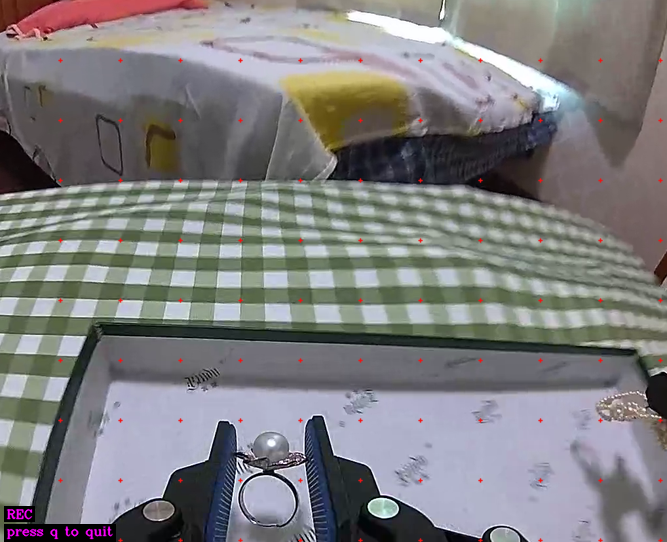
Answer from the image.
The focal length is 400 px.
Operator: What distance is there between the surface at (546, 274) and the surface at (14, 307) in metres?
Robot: 0.400
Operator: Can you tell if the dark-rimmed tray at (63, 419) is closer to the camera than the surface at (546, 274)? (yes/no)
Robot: yes
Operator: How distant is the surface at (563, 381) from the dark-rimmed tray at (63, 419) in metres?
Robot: 0.274
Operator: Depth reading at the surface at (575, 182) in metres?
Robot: 1.451
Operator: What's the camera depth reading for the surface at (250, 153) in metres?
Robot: 0.430
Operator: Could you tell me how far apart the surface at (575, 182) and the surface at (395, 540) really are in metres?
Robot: 1.781
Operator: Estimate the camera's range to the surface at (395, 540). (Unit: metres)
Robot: 0.061
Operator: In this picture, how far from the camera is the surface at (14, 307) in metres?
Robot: 0.193
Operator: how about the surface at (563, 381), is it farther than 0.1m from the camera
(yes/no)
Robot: yes
